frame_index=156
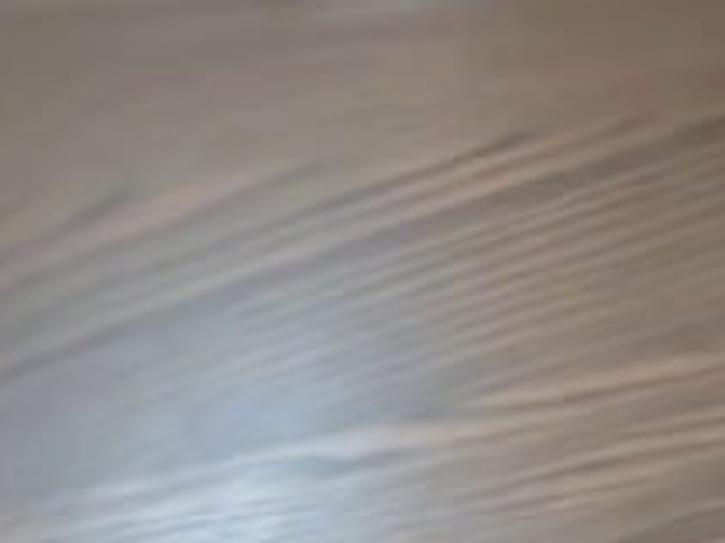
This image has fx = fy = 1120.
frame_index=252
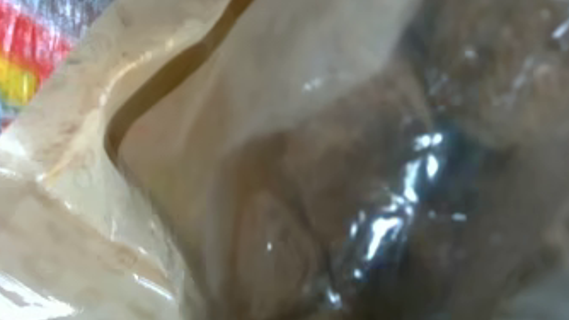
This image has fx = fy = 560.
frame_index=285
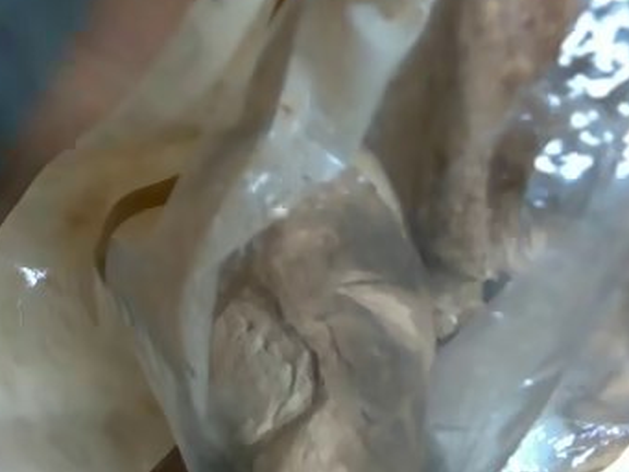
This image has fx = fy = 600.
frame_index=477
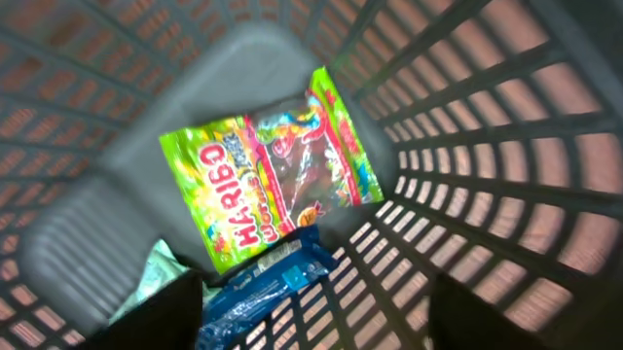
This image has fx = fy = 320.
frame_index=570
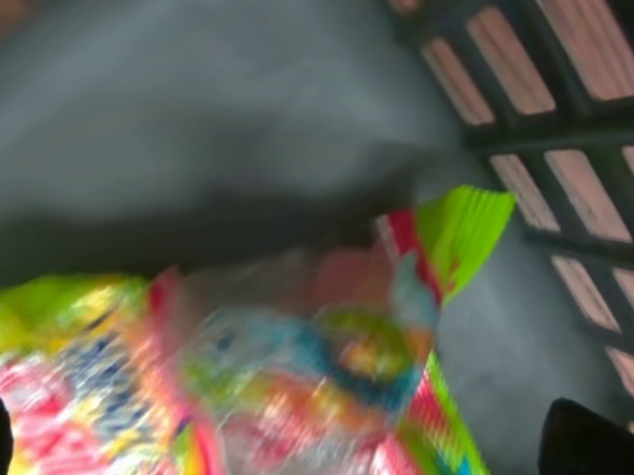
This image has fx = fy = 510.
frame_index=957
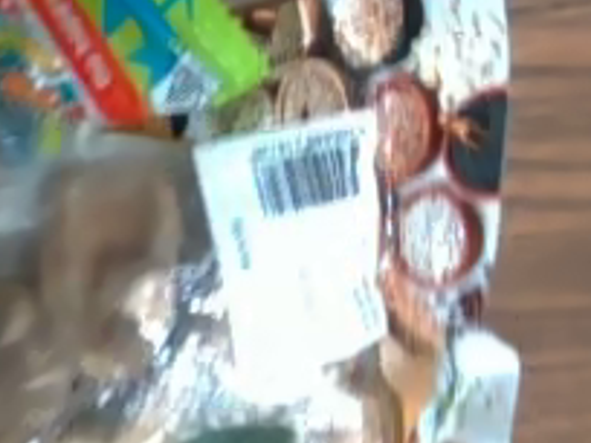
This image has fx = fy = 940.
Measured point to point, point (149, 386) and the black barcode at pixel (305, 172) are 5.5 cm apart.
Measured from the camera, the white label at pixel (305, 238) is 19.5 cm away.
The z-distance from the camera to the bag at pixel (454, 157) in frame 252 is 16.1 cm.
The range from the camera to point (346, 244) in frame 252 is 15.3 cm.
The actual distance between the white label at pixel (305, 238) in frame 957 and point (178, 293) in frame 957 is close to 2.8 cm.
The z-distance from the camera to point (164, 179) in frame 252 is 15.7 cm.
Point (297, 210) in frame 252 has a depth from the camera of 15.4 cm.
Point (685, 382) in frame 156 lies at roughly 50.0 cm from the camera.
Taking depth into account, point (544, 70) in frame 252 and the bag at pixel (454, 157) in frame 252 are 3.8 cm apart.
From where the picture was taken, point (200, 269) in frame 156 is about 46.5 cm away.
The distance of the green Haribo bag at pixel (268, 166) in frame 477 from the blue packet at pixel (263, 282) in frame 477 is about 11.1 cm.
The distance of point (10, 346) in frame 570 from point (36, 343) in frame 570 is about 0.7 cm.
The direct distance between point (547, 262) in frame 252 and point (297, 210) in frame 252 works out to 8.0 cm.
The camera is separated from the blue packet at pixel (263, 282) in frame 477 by 29.9 cm.
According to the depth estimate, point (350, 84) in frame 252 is 16.1 cm from the camera.
